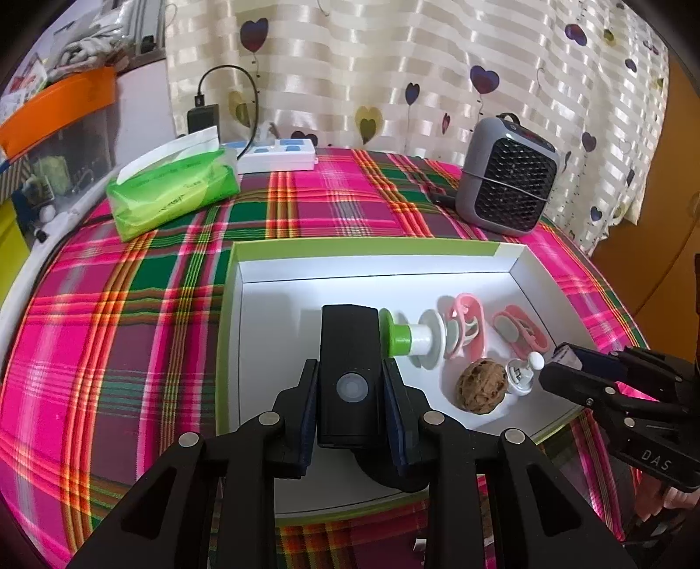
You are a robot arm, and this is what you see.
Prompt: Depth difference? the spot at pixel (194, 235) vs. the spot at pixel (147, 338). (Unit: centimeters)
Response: 7.0 cm

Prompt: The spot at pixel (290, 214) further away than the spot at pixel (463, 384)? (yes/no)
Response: yes

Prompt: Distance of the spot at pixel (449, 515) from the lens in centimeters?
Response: 4.2 cm

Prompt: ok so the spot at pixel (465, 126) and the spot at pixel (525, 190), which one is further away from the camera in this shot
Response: the spot at pixel (465, 126)

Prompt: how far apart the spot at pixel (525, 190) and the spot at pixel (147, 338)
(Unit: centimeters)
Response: 36.9 cm

